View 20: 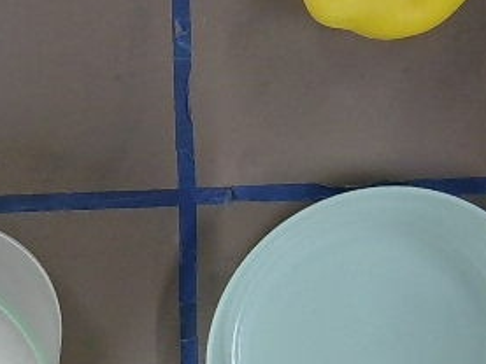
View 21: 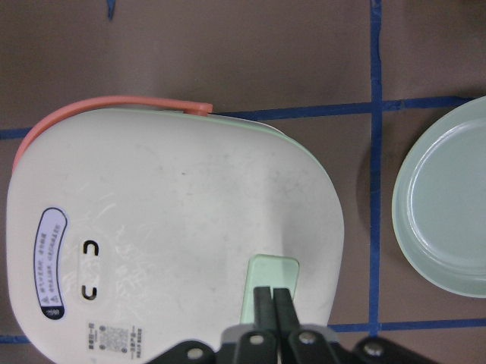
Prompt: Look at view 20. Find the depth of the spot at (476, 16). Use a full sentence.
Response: The picture puts the spot at (476, 16) at a depth of 47.2 centimetres.

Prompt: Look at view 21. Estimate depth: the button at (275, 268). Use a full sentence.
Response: The distance between the lens and the button at (275, 268) is 17.7 centimetres.

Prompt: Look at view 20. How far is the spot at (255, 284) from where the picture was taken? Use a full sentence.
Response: The distance between the lens and the spot at (255, 284) is 45.5 centimetres.

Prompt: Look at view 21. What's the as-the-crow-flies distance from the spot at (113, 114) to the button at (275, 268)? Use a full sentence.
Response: As the crow flies, the spot at (113, 114) to the button at (275, 268) is 11.5 centimetres.

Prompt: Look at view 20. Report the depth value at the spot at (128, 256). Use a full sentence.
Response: The spot at (128, 256) lies at roughly 45.9 centimetres from the camera.

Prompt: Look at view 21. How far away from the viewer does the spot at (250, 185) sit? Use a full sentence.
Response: The spot at (250, 185) lies at roughly 17.2 centimetres from the camera.

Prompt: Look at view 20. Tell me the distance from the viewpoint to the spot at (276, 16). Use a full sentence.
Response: The depth of the spot at (276, 16) is 45.5 centimetres.

